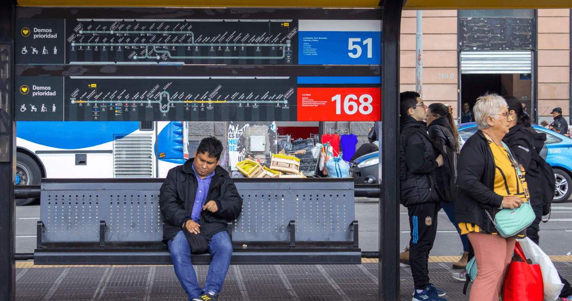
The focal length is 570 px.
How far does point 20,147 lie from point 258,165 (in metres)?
7.20

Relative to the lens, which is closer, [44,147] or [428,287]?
[428,287]

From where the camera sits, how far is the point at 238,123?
1460 cm

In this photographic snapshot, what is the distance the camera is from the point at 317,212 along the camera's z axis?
4.66 meters

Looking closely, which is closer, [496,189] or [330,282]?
[496,189]

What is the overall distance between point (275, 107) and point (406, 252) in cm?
228

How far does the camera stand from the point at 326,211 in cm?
467

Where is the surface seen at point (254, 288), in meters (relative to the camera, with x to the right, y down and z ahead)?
(-0.28, 1.21, 5.03)

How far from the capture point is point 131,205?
460cm

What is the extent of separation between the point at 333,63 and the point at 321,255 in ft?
5.09

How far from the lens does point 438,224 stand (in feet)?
30.7

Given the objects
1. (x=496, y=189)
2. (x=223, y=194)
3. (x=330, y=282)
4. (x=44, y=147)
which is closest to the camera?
(x=496, y=189)

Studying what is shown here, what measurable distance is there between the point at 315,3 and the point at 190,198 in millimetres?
1861

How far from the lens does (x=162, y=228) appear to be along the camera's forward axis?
4.61m

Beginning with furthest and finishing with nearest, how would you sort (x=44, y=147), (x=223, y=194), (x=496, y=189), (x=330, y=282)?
(x=44, y=147) > (x=330, y=282) > (x=223, y=194) > (x=496, y=189)

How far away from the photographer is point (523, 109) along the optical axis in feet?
14.6

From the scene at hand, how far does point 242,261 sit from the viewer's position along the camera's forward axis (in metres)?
4.40

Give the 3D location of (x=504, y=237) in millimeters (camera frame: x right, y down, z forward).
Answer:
(1353, 538, 3552)

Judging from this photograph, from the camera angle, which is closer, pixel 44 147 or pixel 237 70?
pixel 237 70

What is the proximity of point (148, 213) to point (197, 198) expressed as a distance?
0.47 meters

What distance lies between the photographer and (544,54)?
18.1m

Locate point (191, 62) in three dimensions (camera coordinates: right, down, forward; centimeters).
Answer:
(-77, -71, 455)

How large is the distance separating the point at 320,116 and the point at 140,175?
25.0 feet
